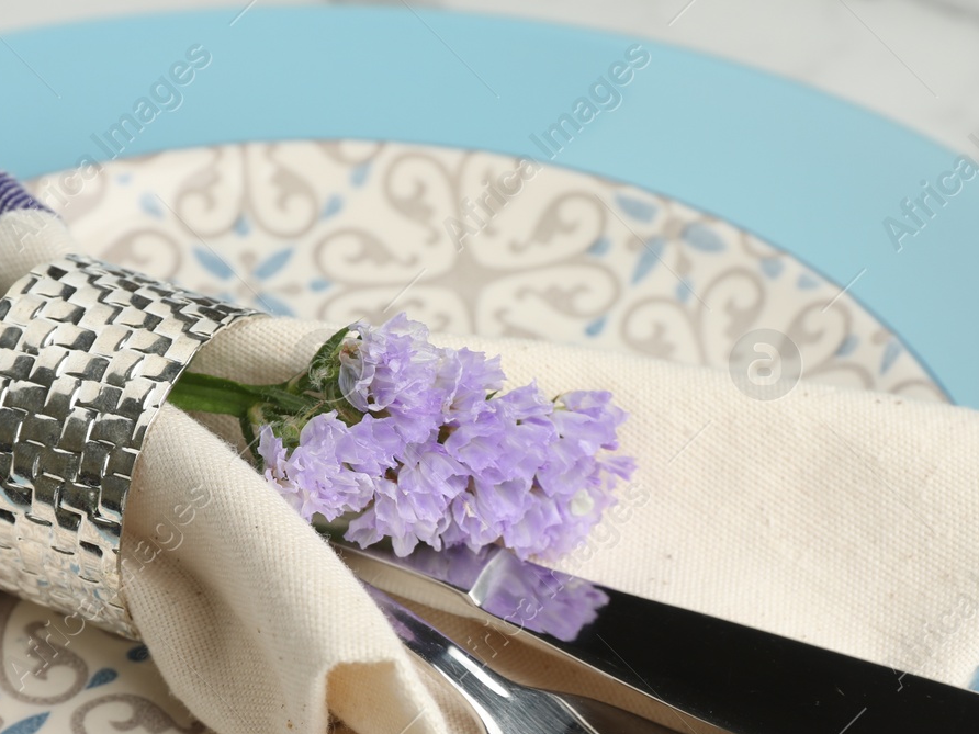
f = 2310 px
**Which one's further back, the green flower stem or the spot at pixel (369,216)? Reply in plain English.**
Checking the green flower stem against the spot at pixel (369,216), the farther from the camera turns out to be the spot at pixel (369,216).

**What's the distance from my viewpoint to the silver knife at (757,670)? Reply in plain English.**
The camera sees the silver knife at (757,670) at a depth of 11.4 inches.

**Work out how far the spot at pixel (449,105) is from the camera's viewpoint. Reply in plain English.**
Measured from the camera, the spot at pixel (449,105) is 15.8 inches away.

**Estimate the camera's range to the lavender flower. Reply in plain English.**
The range from the camera to the lavender flower is 11.5 inches.

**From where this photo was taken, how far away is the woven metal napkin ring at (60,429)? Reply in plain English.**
The woven metal napkin ring at (60,429) appears at a camera distance of 11.6 inches.

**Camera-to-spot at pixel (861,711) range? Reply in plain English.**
The estimated depth of the spot at pixel (861,711) from the camera is 11.2 inches.

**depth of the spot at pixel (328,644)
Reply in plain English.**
From where the picture was taken, the spot at pixel (328,644) is about 10.7 inches away.

